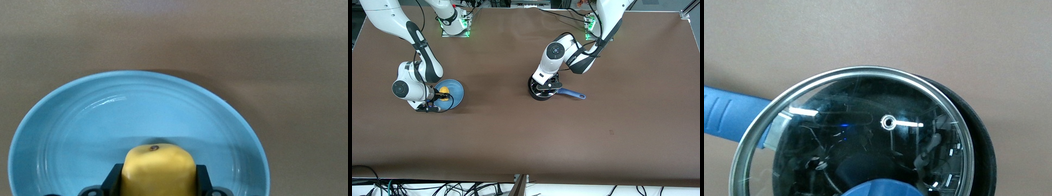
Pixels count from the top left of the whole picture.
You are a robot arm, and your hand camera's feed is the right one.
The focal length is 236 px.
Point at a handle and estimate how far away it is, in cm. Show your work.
Location: (728, 113)
Edges: (727, 138), (737, 93)
Apparent span = √((737 − 727)² + (138 − 93)²) = 46 px
Real span ≈ 3.4 cm
Depth = focal length × real span / apparent span = 236 × 3.4 / 46 = 17.4 cm
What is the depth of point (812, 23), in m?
0.233
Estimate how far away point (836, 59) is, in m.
0.240
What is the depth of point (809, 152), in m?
0.165
